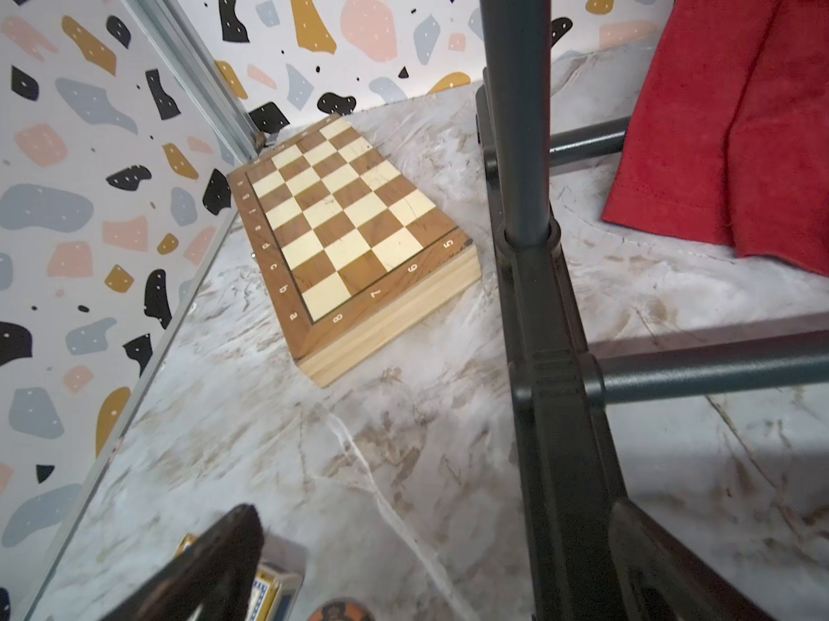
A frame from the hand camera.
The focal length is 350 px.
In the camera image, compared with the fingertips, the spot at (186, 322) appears higher.
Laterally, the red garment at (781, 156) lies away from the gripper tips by 19.0 cm right.
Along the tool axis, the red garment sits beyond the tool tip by 14.7 cm.
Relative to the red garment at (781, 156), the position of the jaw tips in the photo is lower.
